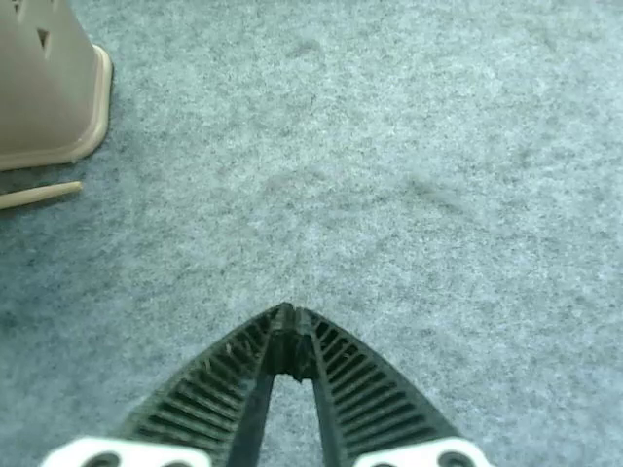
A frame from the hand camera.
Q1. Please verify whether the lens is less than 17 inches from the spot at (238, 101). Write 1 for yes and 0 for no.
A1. 1

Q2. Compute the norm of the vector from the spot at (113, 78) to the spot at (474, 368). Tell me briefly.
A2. Straight line: 8.3 inches.

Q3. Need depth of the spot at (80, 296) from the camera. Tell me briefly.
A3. About 6.5 inches.

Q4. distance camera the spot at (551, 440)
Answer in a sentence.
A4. The depth is 5.7 inches.

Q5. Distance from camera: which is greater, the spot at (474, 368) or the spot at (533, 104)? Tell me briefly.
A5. The spot at (533, 104), I'd say.

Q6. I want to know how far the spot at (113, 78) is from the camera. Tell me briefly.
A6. Approximately 8.7 inches.

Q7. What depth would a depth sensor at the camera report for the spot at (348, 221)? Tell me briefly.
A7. 7.1 inches, roughly.

